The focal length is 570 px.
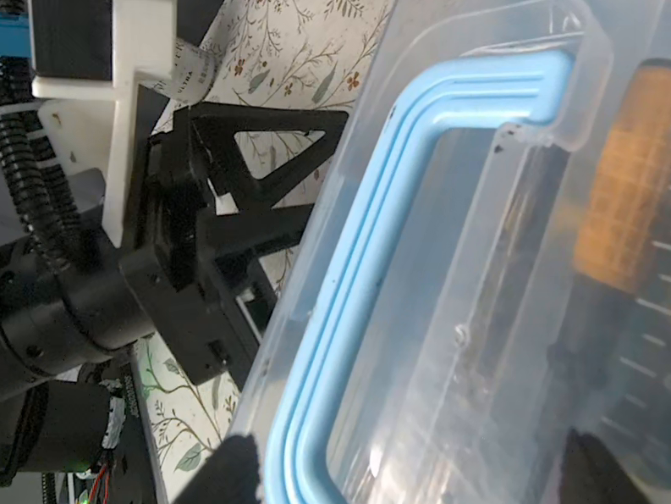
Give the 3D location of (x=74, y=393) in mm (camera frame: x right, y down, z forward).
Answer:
(-200, 96, 509)

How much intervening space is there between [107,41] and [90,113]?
0.029 meters

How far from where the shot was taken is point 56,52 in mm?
201

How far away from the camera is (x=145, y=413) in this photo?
0.511m

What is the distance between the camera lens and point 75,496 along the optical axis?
54.8 centimetres

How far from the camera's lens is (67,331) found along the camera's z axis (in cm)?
25.0

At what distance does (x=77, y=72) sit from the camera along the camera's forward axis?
0.672ft

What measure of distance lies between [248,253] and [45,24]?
0.099 meters

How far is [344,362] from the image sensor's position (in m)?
0.160

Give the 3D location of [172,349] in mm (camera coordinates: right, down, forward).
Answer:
(-59, 31, 234)

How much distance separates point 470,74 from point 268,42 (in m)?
0.425

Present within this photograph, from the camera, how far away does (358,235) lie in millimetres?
159

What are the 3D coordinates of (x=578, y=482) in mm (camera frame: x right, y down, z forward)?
(37, 31, 88)

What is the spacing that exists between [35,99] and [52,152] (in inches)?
0.78

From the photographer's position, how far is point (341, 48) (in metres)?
0.427

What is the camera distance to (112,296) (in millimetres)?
246

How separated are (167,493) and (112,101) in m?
0.317
